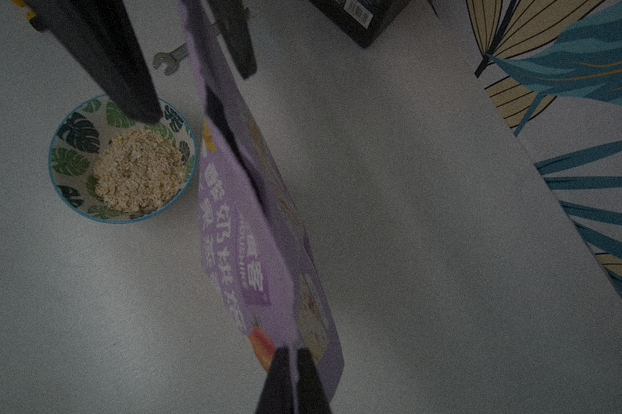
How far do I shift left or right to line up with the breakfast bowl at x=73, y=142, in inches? left by 8.1 inches
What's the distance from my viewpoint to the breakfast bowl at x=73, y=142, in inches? 9.1 inches
